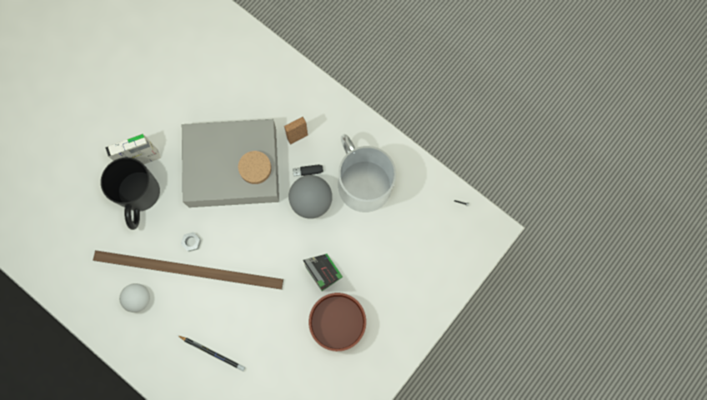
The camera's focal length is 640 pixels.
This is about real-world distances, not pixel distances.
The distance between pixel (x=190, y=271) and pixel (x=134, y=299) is 9.0 cm.
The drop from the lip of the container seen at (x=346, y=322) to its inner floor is 3.1 cm.
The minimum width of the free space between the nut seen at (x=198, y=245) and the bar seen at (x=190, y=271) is 1.9 cm.
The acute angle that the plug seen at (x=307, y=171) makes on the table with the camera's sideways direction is 8°.
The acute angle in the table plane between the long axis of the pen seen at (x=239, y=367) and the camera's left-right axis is 26°.
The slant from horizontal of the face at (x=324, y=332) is 0°.
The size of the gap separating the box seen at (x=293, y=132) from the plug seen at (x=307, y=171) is 4.0 cm.
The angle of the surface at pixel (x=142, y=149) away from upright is 0°.
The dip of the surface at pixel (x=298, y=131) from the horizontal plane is 89°.
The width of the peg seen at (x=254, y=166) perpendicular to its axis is 4.8 cm.
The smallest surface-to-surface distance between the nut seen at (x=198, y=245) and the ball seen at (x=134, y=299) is 7.9 cm.
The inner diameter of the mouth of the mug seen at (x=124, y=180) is 6.6 cm.
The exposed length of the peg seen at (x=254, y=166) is 1.3 cm.
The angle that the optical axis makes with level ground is 77°.
